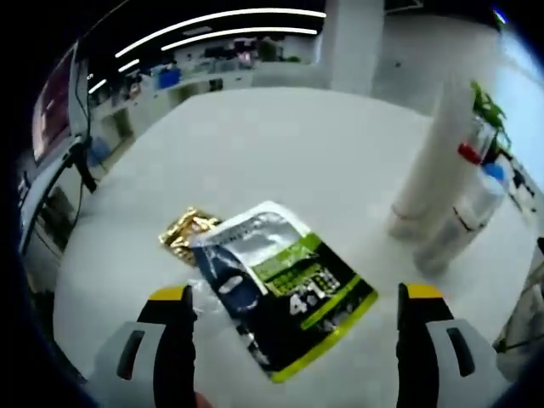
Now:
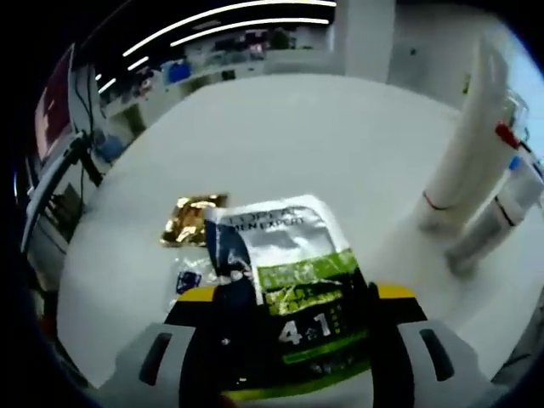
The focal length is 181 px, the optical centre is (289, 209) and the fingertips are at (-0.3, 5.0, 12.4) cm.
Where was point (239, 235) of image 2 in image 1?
[225, 249]
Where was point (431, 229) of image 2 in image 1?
[400, 235]
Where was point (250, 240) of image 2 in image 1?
[235, 249]
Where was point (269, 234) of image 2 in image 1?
[247, 240]
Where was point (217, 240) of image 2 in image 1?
[207, 258]
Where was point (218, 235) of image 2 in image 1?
[206, 254]
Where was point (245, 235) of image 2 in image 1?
[229, 246]
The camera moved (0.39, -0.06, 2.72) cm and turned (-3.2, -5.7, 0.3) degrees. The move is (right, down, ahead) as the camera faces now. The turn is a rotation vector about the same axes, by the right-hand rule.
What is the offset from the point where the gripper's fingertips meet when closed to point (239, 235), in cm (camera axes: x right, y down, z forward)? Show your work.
Match in image 1: (225, 249)
Lens distortion: small
Corrected for the turn = (225, 249) rotated by (3.2, 5.7, -0.3) degrees = (245, 238)
Parallax in x = 245 − 239 = 6 px, too small to triangulate
Depth by eye ≈ 14.1 cm
Right of the camera ≈ -4.0 cm
Down from the camera ≈ 2.2 cm
Offset = (right, down, depth) − fingertips = (-4.0, 2.2, 14.1) − (-0.3, 5.0, 12.4) = (-3.7, -2.8, 1.7) cm
If I closed now, would that point be between the fingertips? no
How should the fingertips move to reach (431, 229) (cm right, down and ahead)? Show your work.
Match in image 1: (400, 235)
Lens distortion: too large to triangulate
Depth by eye ≈ 14.1 cm
Right of the camera ≈ 14.4 cm
Down from the camera ≈ 2.1 cm
Offset = (right, down, depth) − fingertips = (14.4, 2.1, 14.1) − (-0.3, 5.0, 12.4) = (14.7, -2.9, 1.7) cm
If I closed now, would that point be between the fingertips? no
